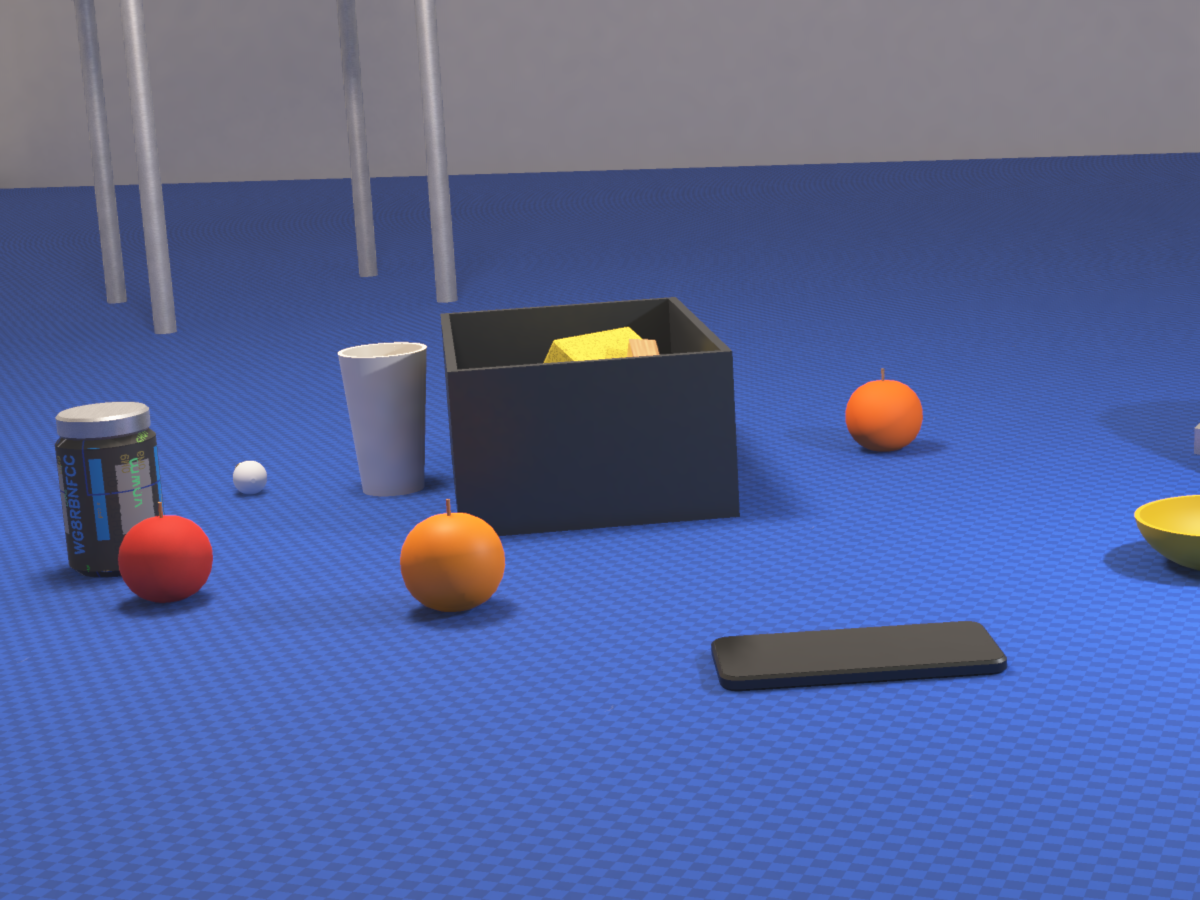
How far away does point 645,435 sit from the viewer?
54.35 inches

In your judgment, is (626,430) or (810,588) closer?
(810,588)

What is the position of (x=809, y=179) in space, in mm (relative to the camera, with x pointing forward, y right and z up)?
(4293, 459, 593)

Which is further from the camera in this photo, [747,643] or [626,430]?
[626,430]

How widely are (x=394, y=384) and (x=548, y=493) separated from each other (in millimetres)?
189

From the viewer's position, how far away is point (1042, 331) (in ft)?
6.94

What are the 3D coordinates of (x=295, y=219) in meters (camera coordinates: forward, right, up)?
(4.059, -0.631, 0.477)

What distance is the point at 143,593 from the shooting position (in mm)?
1250

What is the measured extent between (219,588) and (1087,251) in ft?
5.87

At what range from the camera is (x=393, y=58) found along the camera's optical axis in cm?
510.7

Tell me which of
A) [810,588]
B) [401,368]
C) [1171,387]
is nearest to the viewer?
[810,588]

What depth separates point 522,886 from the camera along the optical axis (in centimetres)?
81.3

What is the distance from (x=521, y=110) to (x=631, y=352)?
11.907 feet

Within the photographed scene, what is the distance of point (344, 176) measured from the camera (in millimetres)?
5237

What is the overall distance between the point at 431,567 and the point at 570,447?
0.740 feet

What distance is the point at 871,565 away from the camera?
1.26 metres

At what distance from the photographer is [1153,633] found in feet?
3.57
